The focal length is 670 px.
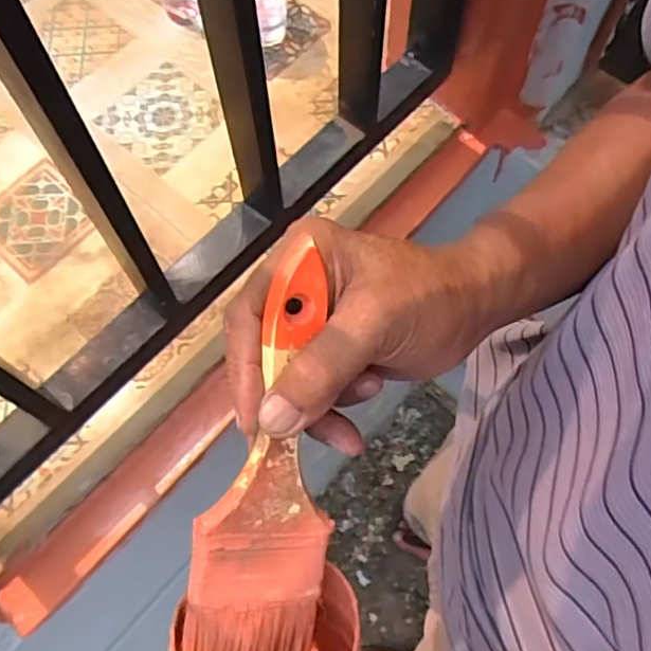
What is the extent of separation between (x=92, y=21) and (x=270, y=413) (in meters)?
0.707

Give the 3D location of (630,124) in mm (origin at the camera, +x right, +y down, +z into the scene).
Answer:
(172, -113, 383)

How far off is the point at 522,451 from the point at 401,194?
400 mm

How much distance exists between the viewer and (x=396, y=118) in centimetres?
62.8

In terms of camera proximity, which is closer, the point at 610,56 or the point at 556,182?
the point at 556,182

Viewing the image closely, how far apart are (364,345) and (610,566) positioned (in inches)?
5.47

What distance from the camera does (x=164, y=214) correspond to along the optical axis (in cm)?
69.0

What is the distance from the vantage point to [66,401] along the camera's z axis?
0.512 m

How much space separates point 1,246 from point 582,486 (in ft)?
1.988

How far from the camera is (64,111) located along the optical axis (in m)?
0.336

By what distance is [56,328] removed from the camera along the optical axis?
0.642m

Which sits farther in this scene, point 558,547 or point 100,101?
point 100,101

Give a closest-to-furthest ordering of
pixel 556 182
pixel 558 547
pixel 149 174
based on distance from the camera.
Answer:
1. pixel 558 547
2. pixel 556 182
3. pixel 149 174

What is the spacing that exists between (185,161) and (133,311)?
23.6cm

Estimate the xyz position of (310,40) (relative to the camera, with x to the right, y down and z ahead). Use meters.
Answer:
(-0.017, -0.326, 0.778)

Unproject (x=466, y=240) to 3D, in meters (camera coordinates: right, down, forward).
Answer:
(0.068, -0.041, 0.325)

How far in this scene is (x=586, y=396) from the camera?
0.311 metres

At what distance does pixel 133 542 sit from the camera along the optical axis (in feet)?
1.990

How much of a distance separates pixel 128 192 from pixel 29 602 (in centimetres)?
39.8

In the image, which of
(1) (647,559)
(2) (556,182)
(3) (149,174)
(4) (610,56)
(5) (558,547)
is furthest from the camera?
(3) (149,174)

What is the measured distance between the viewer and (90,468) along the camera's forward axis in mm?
586

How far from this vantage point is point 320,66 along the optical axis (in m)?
0.764

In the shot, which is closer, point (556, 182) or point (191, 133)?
point (556, 182)
